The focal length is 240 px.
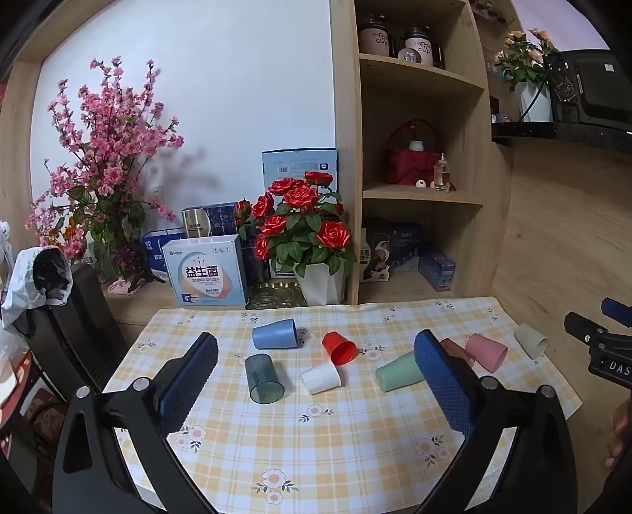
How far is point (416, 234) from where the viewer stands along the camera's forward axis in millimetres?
959

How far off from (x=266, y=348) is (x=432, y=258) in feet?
2.323

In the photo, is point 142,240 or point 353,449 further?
point 142,240

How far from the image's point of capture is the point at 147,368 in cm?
48.3

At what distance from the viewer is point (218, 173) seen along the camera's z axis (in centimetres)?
91.9

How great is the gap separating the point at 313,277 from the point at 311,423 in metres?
0.408

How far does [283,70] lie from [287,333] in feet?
3.168

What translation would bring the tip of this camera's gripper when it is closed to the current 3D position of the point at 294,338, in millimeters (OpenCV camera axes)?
(-48, 145, 430)

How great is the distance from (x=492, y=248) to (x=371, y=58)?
2.326 ft

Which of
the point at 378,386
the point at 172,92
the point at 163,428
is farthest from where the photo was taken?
the point at 172,92

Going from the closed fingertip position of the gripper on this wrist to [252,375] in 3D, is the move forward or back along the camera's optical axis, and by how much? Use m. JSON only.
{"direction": "forward", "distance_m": 0.305}

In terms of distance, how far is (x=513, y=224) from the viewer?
607 mm

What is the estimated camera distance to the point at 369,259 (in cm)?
91.2

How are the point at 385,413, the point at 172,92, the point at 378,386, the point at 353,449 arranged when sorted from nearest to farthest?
1. the point at 353,449
2. the point at 385,413
3. the point at 378,386
4. the point at 172,92

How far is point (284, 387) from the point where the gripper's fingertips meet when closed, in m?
0.374

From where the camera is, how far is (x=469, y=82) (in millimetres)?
455

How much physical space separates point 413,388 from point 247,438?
0.360 metres

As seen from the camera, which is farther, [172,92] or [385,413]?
[172,92]

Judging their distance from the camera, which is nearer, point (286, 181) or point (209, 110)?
point (286, 181)

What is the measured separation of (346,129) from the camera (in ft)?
2.100

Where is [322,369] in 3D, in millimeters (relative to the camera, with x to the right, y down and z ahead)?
(16, 214, 457)

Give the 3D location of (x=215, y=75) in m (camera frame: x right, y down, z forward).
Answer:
(-0.416, -0.788, 0.737)

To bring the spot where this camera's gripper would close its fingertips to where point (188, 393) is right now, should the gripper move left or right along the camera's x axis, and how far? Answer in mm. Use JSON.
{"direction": "left", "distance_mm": 51}

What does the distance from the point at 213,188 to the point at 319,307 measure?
0.664 m

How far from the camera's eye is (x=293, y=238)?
594 millimetres

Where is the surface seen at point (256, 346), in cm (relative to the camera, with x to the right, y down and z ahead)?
(-14.6, 20.9, 57.1)

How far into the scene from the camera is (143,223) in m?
0.957
